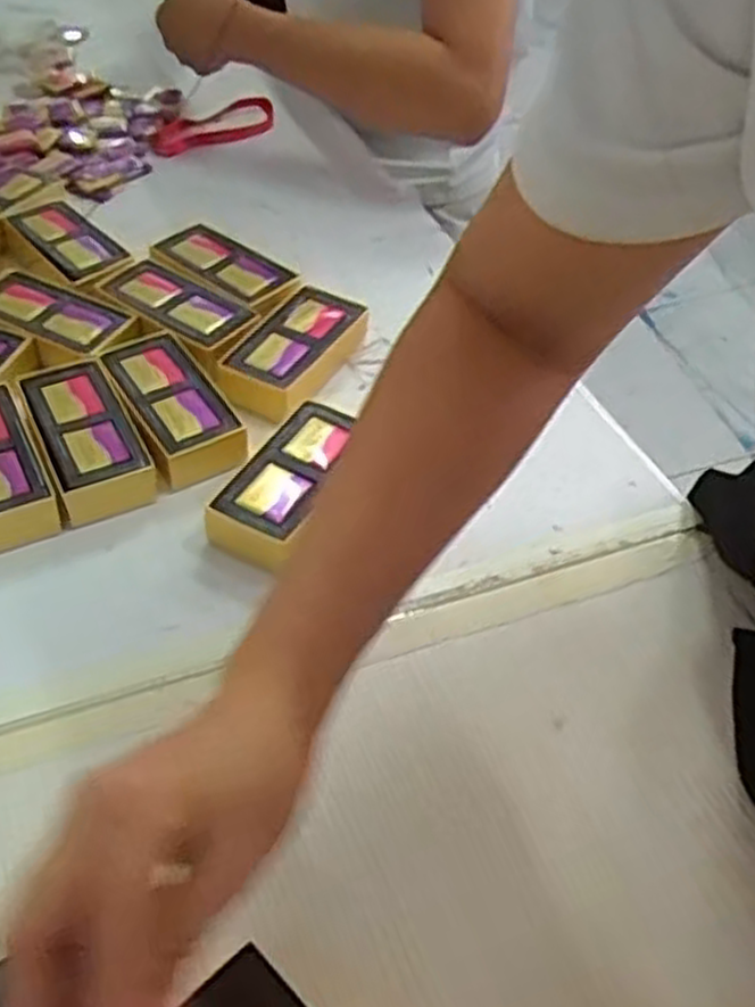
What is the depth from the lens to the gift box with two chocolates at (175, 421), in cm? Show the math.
Edge pixels: (143, 337), (216, 476)
Physical size across the view ≈ 10.2 cm
Size in the image = √((216 - 143)² + (476 - 337)²) = 157 px
Focal length ≈ 890 px
Depth = focal length · physical size / size in the image = 890 · 10.2 / 157 = 57.8 cm
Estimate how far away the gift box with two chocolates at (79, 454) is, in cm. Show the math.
Edge pixels: (66, 364), (117, 515)
Physical size across the view ≈ 10.0 cm
Size in the image = √((117 - 66)² + (515 - 364)²) = 159 px
Depth = focal length · physical size / size in the image = 890 · 10.0 / 159 = 56.0 cm
